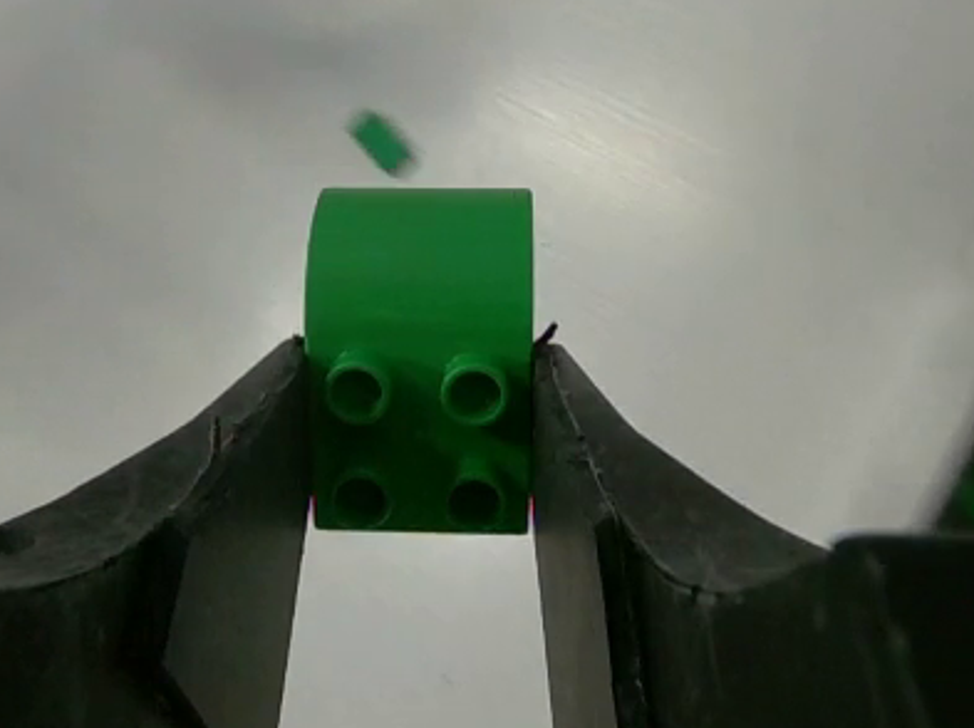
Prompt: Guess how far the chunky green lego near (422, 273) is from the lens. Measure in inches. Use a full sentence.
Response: The z-distance from the camera to the chunky green lego near (422, 273) is 5.2 in.

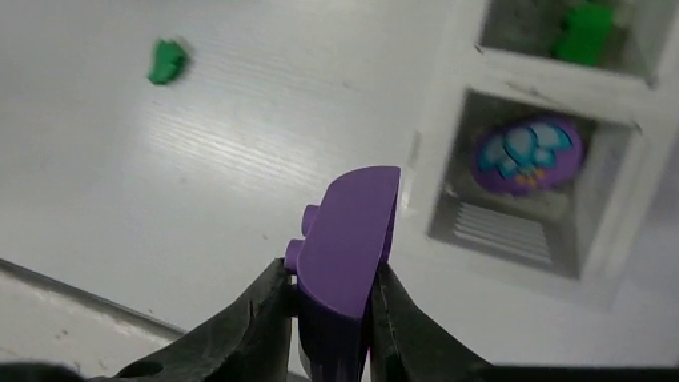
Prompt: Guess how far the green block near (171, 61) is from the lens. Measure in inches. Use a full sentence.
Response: The z-distance from the camera to the green block near (171, 61) is 15.6 in.

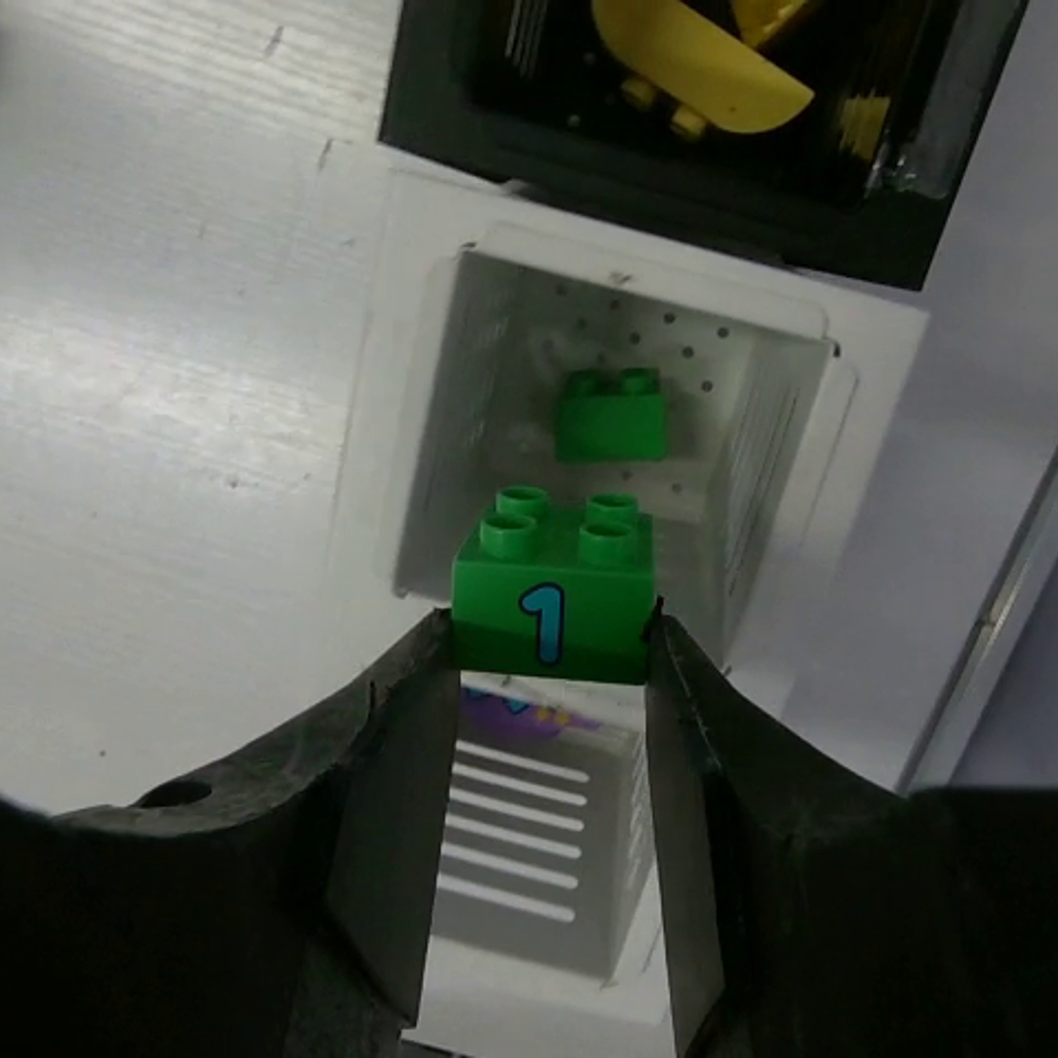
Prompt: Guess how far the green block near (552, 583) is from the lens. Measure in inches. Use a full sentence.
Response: The z-distance from the camera to the green block near (552, 583) is 5.3 in.

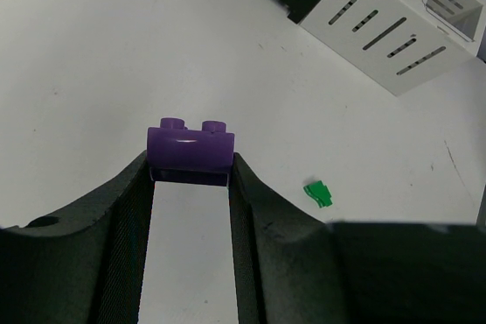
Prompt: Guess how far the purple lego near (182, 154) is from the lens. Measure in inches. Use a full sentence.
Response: The z-distance from the camera to the purple lego near (182, 154) is 4.9 in.

